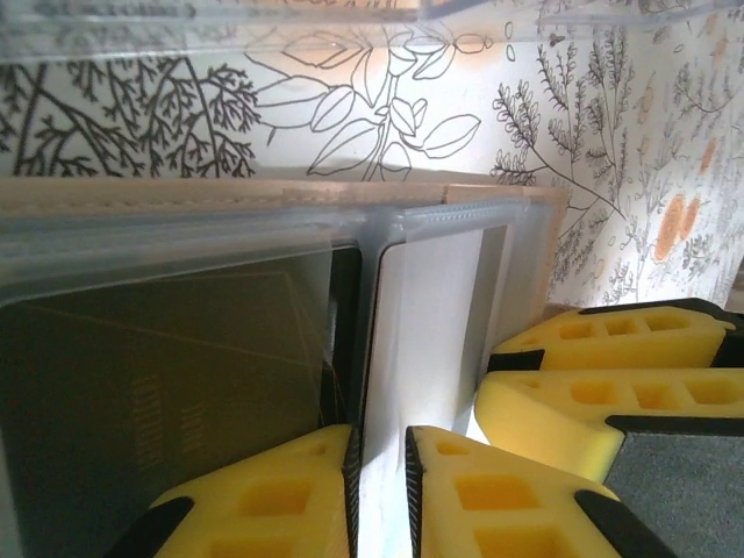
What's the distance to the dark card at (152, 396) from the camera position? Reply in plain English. About 6.6cm from the camera.
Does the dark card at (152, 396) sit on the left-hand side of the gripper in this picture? Yes.
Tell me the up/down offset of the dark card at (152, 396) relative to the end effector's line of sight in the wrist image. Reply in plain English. Jog 2.7cm up.
